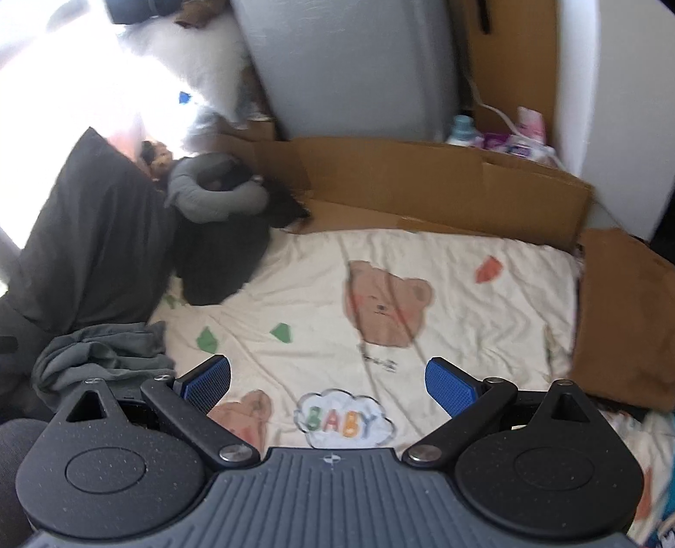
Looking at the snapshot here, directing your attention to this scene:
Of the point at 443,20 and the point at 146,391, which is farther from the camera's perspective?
the point at 443,20

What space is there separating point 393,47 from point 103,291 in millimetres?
893

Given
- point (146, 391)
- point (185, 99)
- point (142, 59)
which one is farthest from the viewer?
point (185, 99)

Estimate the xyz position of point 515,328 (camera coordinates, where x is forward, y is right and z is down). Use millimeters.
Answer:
(558, 347, 103)

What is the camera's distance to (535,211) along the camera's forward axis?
59.1 centimetres

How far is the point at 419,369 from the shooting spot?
565mm

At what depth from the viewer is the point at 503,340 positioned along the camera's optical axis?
552mm

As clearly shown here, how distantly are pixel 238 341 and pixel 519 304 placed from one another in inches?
23.99

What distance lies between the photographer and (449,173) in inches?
26.54

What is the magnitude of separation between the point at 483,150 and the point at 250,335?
64.8 cm

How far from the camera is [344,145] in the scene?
0.776 m

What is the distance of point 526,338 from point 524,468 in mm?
591

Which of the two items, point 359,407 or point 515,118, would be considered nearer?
point 359,407

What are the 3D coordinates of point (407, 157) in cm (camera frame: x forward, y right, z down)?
(70.5, 16.1, -27.1)

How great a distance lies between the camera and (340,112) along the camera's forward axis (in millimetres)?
732

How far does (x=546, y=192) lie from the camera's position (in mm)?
540

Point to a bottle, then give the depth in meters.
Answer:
(462, 132), 0.672 meters

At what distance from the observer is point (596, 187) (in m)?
0.479
